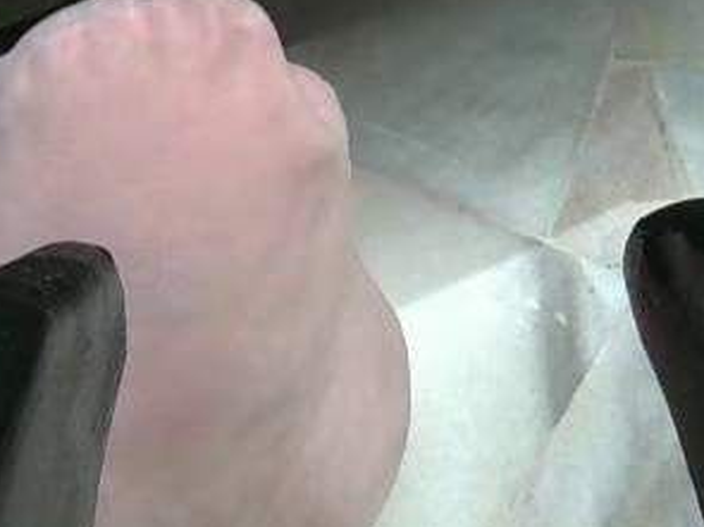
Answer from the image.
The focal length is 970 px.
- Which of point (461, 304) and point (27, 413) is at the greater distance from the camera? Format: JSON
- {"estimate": "point (461, 304)"}
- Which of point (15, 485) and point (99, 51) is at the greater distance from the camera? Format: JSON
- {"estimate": "point (99, 51)"}
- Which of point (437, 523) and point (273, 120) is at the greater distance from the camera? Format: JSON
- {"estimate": "point (437, 523)"}
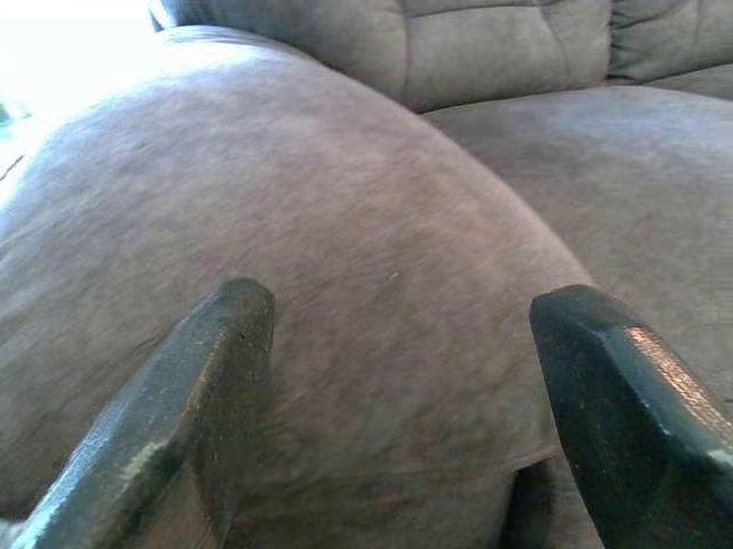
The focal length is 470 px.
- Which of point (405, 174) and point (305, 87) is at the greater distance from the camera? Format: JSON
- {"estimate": "point (305, 87)"}
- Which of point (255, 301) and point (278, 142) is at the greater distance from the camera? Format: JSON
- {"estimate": "point (278, 142)"}
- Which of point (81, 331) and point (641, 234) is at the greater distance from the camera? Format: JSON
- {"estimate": "point (641, 234)"}
